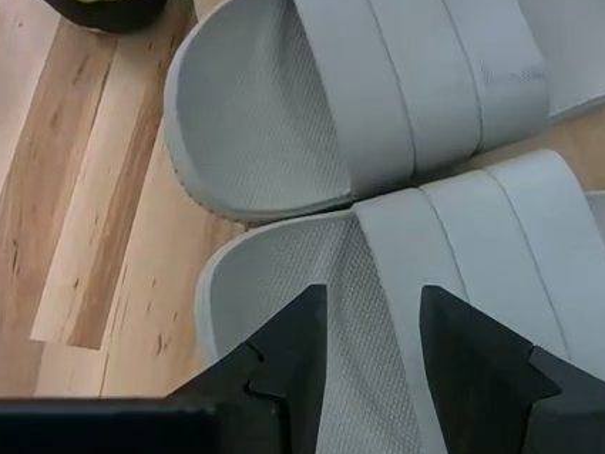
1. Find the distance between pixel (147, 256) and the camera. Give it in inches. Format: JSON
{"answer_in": 12.9}
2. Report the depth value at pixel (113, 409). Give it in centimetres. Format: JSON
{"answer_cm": 3.5}
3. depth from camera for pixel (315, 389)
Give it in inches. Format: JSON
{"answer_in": 3.2}
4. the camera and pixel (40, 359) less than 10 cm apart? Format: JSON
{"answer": false}
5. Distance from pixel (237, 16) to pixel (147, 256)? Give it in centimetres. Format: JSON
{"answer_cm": 19.9}
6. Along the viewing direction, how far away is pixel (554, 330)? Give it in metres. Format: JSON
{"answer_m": 0.127}
